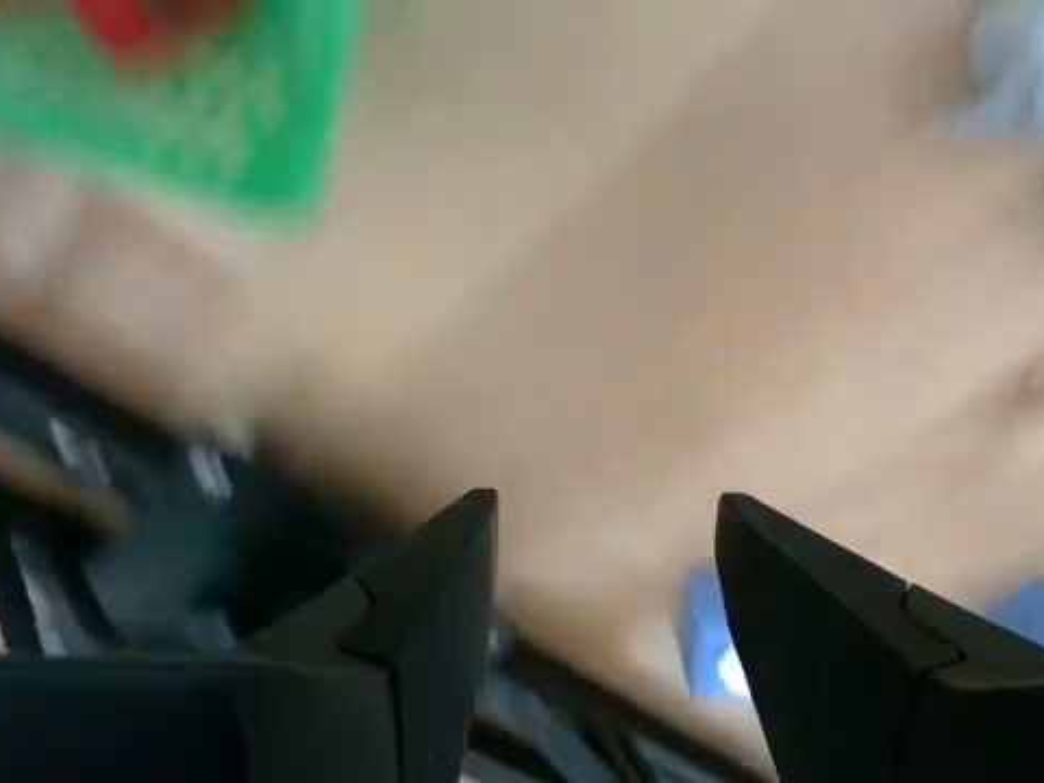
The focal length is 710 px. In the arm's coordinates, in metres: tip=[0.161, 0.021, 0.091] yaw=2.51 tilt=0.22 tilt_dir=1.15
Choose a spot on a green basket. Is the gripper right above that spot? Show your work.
Green basket: pixel (212, 129)
Where the gripper would land: (558, 265)
Offset right in the picture ~ -0.068 m
Offset up in the picture ~ 0.048 m
Picture right, in the arm's axes = (cos(yaw), sin(yaw)) = (cos(2.51), sin(2.51)) = (-0.807, 0.590)
Picture up, in the arm's axes = (-sin(yaw), cos(yaw)) = (-0.590, -0.807)
Move = offset right * picture right + offset up * picture up = -0.068 * (-0.807, 0.590) + 0.048 * (-0.590, -0.807) = (0.027, -0.079) m
Target = tip + move = (0.161, 0.021) + (0.027, -0.079) = (0.188, -0.058) m
Distance to move = sqrt(0.027**2 + (-0.079)**2) = 0.083 m
Lined up (within 0.02 m)? 0.083 >= 0.02, so no
